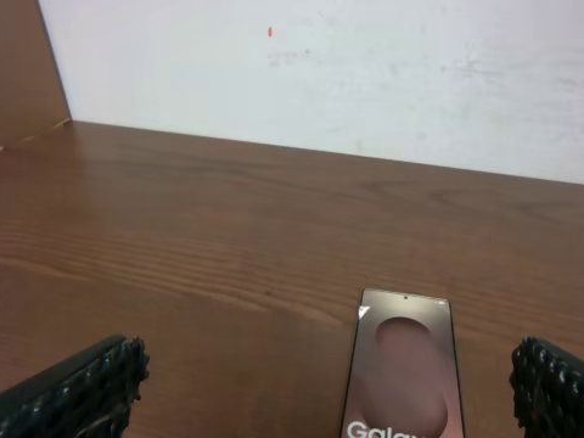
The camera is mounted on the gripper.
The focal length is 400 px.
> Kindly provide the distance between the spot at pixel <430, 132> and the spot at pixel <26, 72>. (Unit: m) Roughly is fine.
0.59 m
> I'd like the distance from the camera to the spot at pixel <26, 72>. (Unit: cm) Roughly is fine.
61 cm
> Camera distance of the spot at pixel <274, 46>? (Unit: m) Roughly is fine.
0.55 m
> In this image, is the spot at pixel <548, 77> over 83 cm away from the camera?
No
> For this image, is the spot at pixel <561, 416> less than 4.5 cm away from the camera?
No
